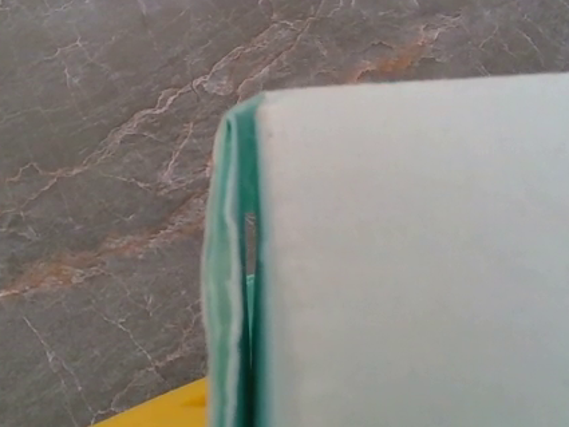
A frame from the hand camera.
(1) In this photo, does point (x=11, y=181) lie less than 0.3 metres from the point the shot was taken from? Write 1 for yes and 0 for no.
Solution: 1
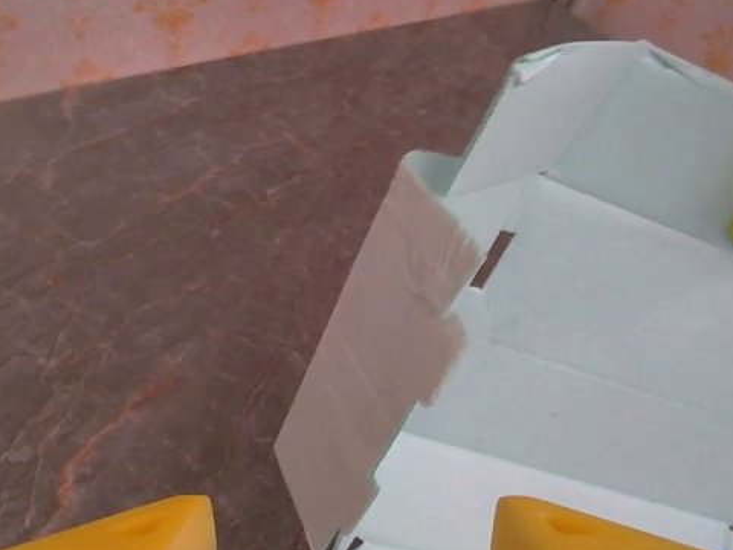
(2) In this photo, does point (x=458, y=518) lie less than 0.12 metres from the point the shot was taken from? Write 1 for yes and 0 for no.
Solution: 0
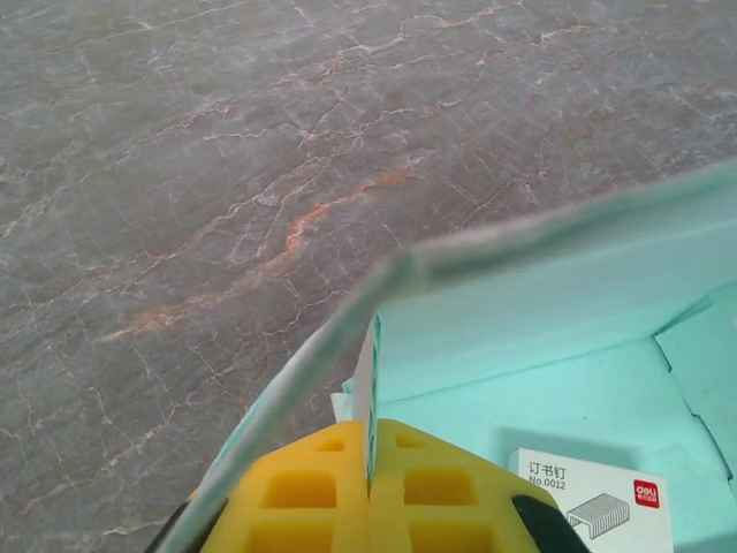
(3) In this photo, does point (x=519, y=63) lie less than 0.5 metres from the point the shot was taken from? Write 1 for yes and 0 for no.
Solution: 1
